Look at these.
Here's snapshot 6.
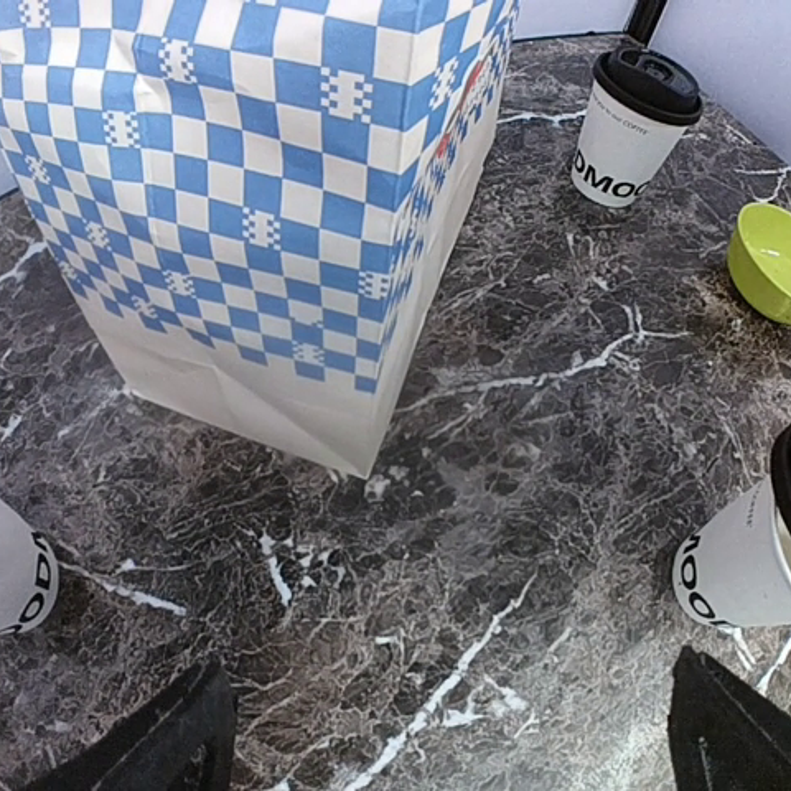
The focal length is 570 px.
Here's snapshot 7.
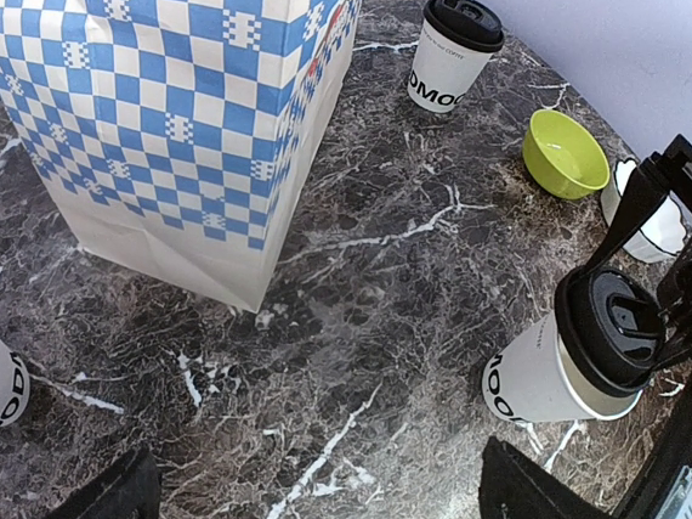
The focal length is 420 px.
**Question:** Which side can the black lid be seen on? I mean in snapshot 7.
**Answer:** right

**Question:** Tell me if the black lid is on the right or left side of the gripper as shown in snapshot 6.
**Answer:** right

